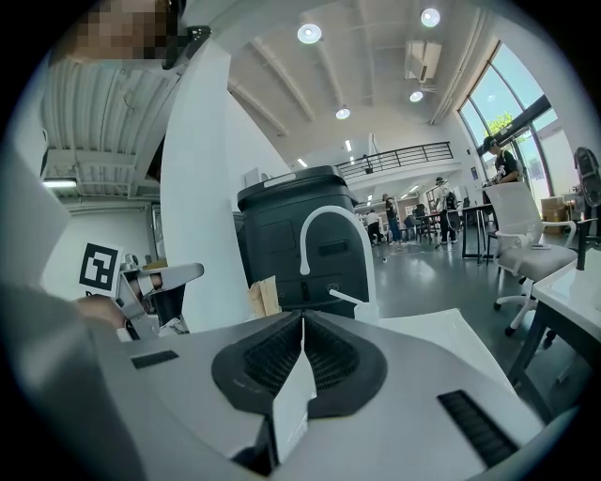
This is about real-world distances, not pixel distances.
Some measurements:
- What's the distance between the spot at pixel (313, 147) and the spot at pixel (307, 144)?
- 27 cm
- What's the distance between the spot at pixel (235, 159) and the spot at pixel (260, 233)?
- 184 cm
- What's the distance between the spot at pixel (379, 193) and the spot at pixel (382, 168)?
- 95 cm
